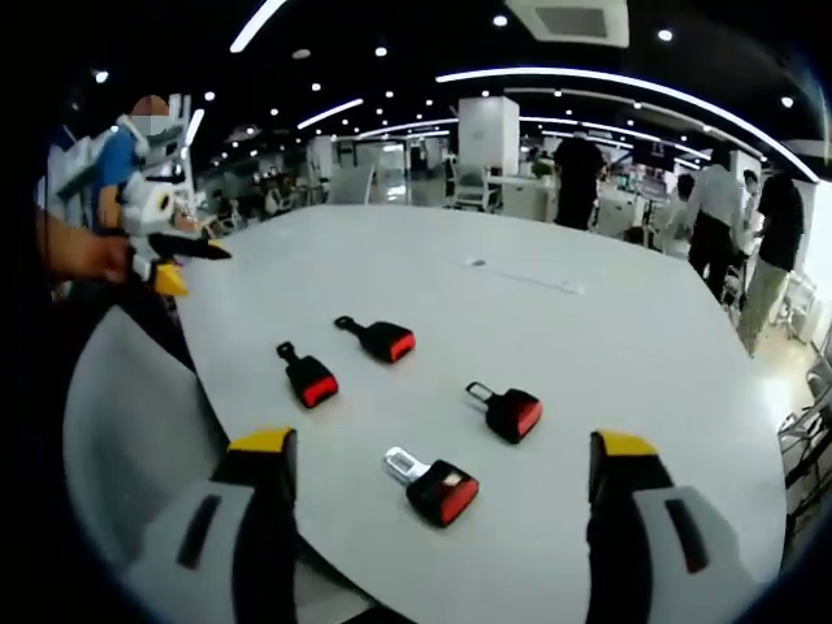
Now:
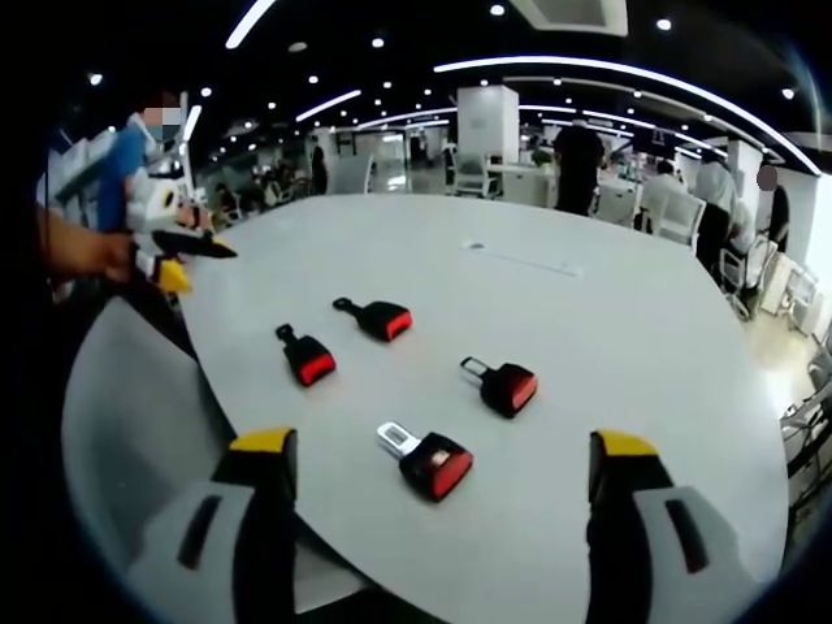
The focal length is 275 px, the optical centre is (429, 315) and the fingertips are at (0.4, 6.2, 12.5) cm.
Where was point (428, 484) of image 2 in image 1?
[435, 510]
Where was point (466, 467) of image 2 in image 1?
[472, 494]
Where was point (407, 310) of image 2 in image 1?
[411, 331]
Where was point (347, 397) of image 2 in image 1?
[352, 420]
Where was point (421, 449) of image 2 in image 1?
[429, 475]
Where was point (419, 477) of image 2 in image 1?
[427, 501]
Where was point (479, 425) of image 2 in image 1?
[484, 451]
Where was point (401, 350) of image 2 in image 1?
[404, 373]
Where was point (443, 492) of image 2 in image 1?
[450, 518]
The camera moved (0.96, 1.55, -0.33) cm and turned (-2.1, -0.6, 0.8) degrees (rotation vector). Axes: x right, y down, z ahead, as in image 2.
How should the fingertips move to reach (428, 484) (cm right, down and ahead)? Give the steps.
In image 1: (435, 510)
Lens distortion: too large to triangulate
Estimated depth ≈ 18.2 cm
Right of the camera ≈ -0.1 cm
Down from the camera ≈ 12.9 cm
Offset = (right, down, depth) - fingertips = (-0.1, 12.9, 18.2) - (0.4, 6.2, 12.5) = (-0.5, 6.7, 5.7) cm
Is that point where the fingertips would close? no
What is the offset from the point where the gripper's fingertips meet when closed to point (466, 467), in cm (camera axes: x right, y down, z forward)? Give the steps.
In image 1: (472, 494)
Lens distortion: too large to triangulate
Estimated depth ≈ 19.9 cm
Right of the camera ≈ 3.0 cm
Down from the camera ≈ 12.4 cm
Offset = (right, down, depth) - fingertips = (3.0, 12.4, 19.9) - (0.4, 6.2, 12.5) = (2.6, 6.2, 7.4) cm
Is that point where the fingertips would close? no
